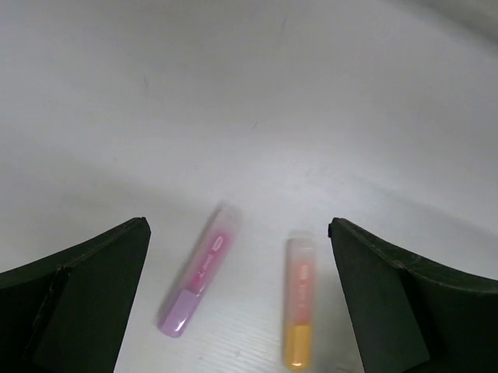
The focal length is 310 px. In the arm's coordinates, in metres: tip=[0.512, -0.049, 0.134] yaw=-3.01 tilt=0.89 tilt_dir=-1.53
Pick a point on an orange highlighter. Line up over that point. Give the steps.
Orange highlighter: at (301, 256)
Going straight down, the gripper lands at: (229, 208)
Gap right in the picture ≈ 0.064 m
Gap up in the picture ≈ -0.044 m
Picture right, in the arm's axes = (cos(yaw), sin(yaw)) = (cos(-3.01), sin(-3.01)) = (-0.991, -0.131)
Picture up, in the arm's axes = (-sin(yaw), cos(yaw)) = (0.131, -0.991)
Move = gap right * picture right + gap up * picture up = 0.064 * (-0.991, -0.131) + (-0.044) * (0.131, -0.991) = (-0.069, 0.035) m
New position = tip + move = (0.512, -0.049) + (-0.069, 0.035) = (0.443, -0.014) m
Distance to move = sqrt((-0.069)^2 + 0.035^2) = 0.077 m
Already lined up (within 0.02 m)? 0.077 >= 0.02, so no
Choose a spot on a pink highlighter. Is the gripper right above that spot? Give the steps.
Pink highlighter: at (219, 238)
Going straight down, the gripper lands at: (229, 208)
Gap right in the picture ≈ -0.010 m
Gap up in the picture ≈ -0.027 m
Picture right, in the arm's axes = (cos(yaw), sin(yaw)) = (cos(-3.01), sin(-3.01)) = (-0.991, -0.131)
Picture up, in the arm's axes = (-sin(yaw), cos(yaw)) = (0.131, -0.991)
Move = gap right * picture right + gap up * picture up = -0.010 * (-0.991, -0.131) + (-0.027) * (0.131, -0.991) = (0.006, 0.028) m
New position = tip + move = (0.512, -0.049) + (0.006, 0.028) = (0.518, -0.021) m
Distance to move = sqrt(0.006^2 + 0.028^2) = 0.029 m
Lined up (within 0.02 m)? 0.029 >= 0.02, so no
